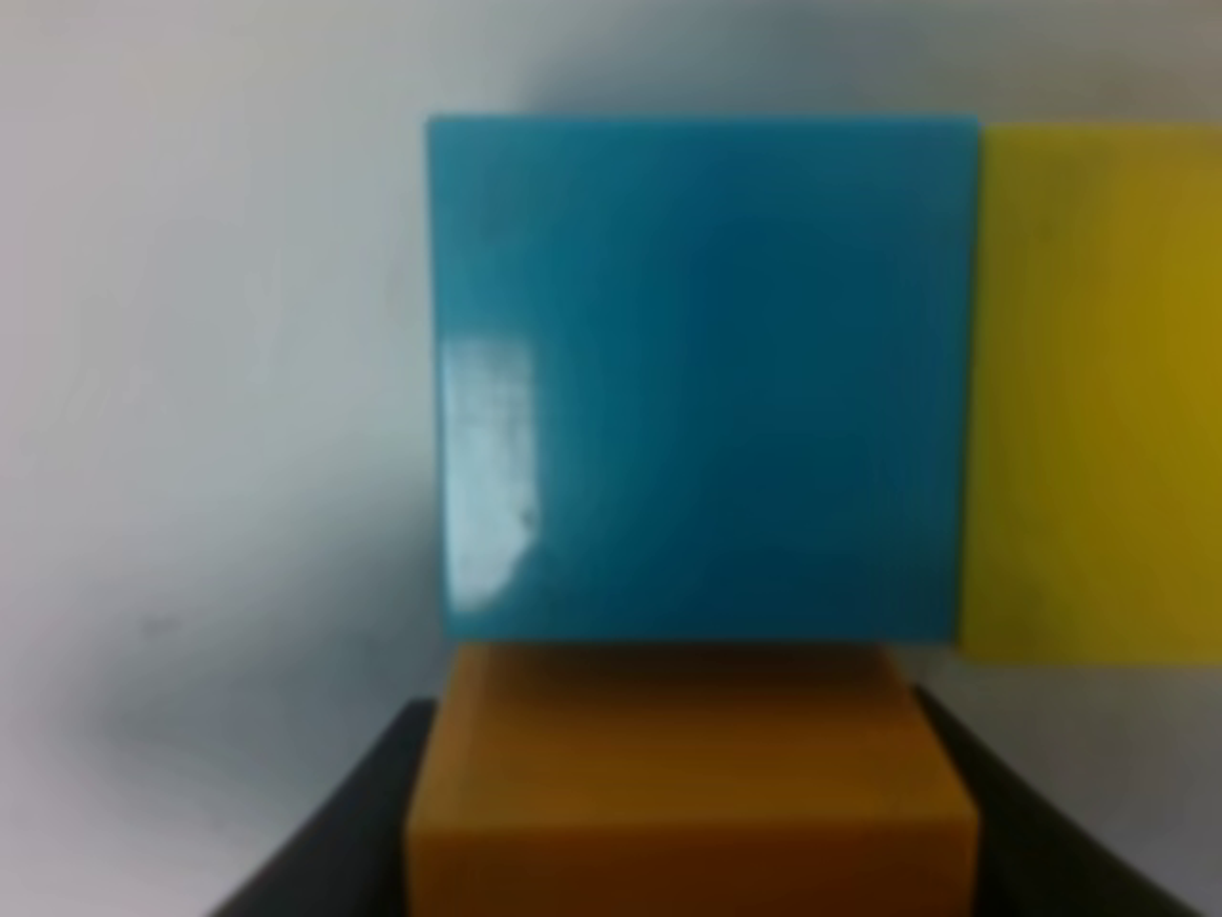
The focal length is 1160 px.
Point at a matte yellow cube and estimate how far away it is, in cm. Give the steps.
Position in the image: (1102, 392)
Edges: (1090, 127), (1090, 663)
Span in the image = 663 - 127 = 536 px
Actual span ~ 4.2 cm
Depth = focal length * actual span / span in the image = 1160 * 4.2 / 536 = 9.1 cm
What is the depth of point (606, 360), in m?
0.091
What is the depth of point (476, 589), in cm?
9.4
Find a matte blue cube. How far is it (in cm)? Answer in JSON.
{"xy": [703, 381], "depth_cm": 9.1}
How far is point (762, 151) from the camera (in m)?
0.088
